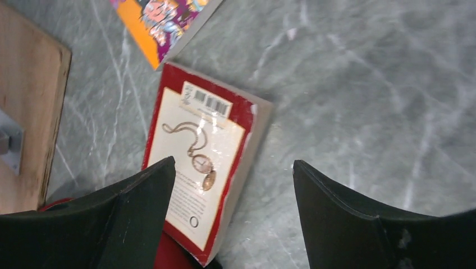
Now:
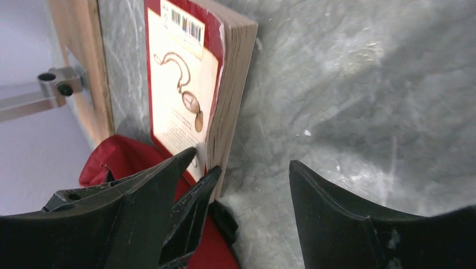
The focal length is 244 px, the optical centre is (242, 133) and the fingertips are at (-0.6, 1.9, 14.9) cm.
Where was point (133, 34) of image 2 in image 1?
[116, 96]
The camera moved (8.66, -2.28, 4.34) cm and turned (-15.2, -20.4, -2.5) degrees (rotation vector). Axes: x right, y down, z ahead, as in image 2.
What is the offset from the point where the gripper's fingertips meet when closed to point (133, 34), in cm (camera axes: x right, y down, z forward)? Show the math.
In image 1: (116, 96)
Lens distortion: small
With the camera's turn undone = (116, 96) rotated by (15.2, 20.4, 2.5) degrees = (210, 29)
Disparity in x = 210 − 133 = 77 px
Pixels from centre = 210 − 242 = -32 px
Depth = (focal length × move right − pixels from centre × move ahead) ÷ disparity = (244 × 8.66 − (-32) × 4.34) ÷ 77 = (2113.04 − (-138.88)) ÷ 77 = 2251.92 ÷ 77 = 29.2 cm
Right of the camera ≈ -13.1 cm
Down from the camera ≈ -12.0 cm
Offset = (right, down, depth) − fingertips = (-13.1, -12.0, 29.2) − (-0.6, 1.9, 14.9) = (-12.5, -13.9, 14.3) cm
If I closed now, would that point be between the fingertips? no
